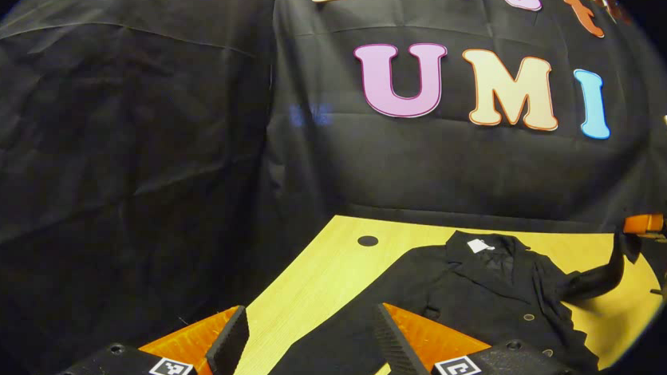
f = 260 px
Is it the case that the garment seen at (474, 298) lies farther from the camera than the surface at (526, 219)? no
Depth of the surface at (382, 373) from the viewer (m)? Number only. 0.239
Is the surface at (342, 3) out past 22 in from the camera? yes
